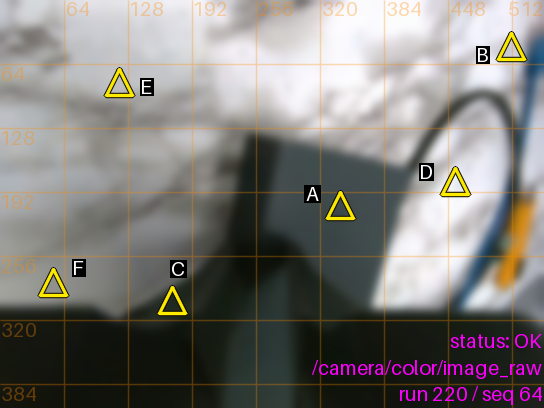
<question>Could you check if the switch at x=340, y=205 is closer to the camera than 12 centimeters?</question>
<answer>No.</answer>
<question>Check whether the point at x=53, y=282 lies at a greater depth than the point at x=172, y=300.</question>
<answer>Yes.</answer>
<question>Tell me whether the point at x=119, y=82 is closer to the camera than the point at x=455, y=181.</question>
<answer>Yes.</answer>
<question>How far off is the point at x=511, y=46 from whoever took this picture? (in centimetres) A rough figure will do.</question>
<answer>About 27 centimeters.</answer>
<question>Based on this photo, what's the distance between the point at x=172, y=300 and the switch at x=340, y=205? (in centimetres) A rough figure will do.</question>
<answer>About 10 centimeters.</answer>
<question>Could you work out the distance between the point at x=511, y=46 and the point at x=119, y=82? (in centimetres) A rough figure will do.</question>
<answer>About 31 centimeters.</answer>
